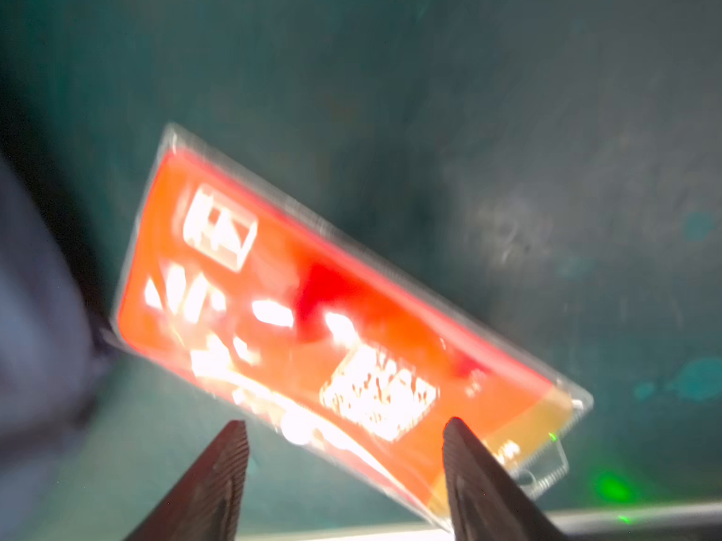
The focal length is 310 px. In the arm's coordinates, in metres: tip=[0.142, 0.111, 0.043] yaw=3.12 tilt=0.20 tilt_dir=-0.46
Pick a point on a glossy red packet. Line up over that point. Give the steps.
Glossy red packet: pixel (317, 303)
Spot straight below the gripper: (347, 373)
Error right in the picture ≈ -0.012 m
Error up in the picture ≈ 0.028 m
Picture right, in the arm's axes = (cos(yaw), sin(yaw)) = (cos(3.12), sin(3.12)) = (-1.000, 0.022)
Picture up, in the arm's axes = (-sin(yaw), cos(yaw)) = (-0.022, -1.000)
Move = error right × picture right + error up × picture up = -0.012 × (-1.000, 0.022) + 0.028 × (-0.022, -1.000) = (0.011, -0.028) m
Target = tip + move = (0.142, 0.111) + (0.011, -0.028) = (0.153, 0.083) m
Length of the move = √(0.011² + (-0.028)²) = 0.030 m
Already lined up (within 0.02 m)? 0.030 ≥ 0.02, so no
